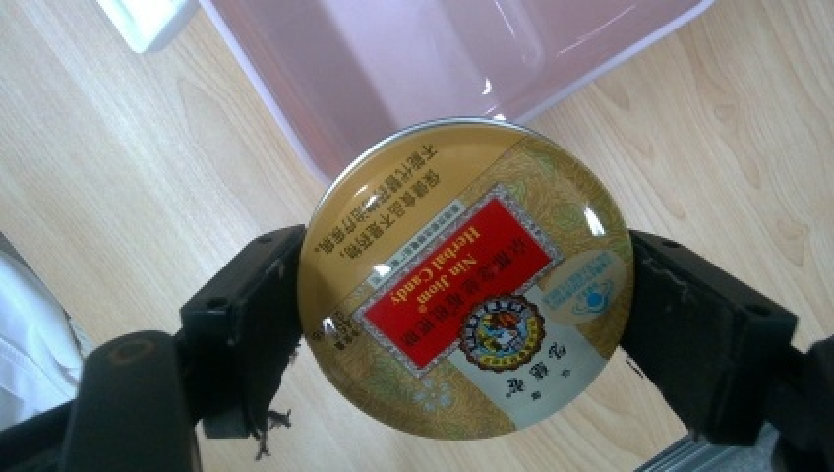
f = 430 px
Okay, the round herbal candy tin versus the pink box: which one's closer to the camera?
round herbal candy tin

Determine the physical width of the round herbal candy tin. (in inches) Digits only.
2.6

